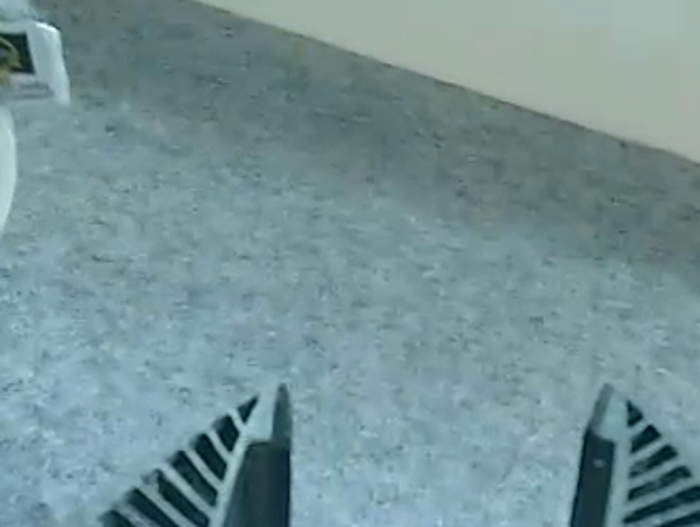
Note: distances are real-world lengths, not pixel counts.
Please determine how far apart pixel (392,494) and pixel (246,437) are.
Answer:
0.203 m.
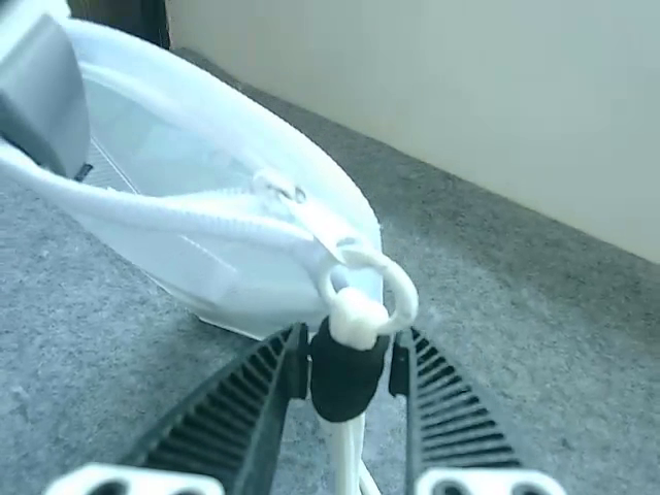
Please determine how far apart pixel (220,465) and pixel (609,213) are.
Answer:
0.400 m.
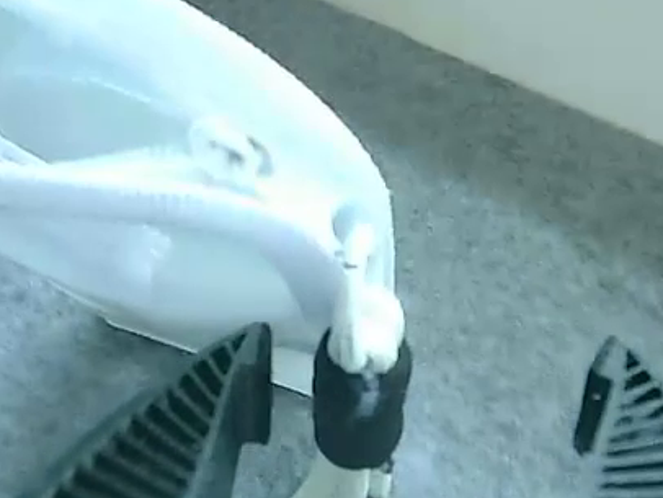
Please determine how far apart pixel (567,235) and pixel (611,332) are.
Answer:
0.058 m.
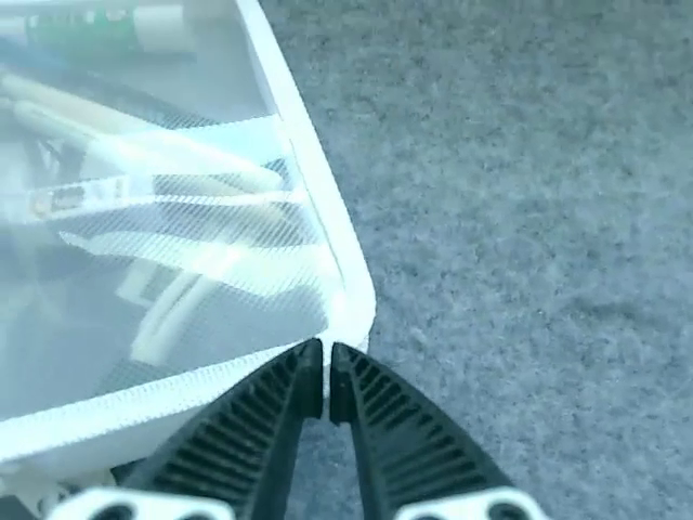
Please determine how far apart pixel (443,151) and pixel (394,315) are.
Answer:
0.078 m.
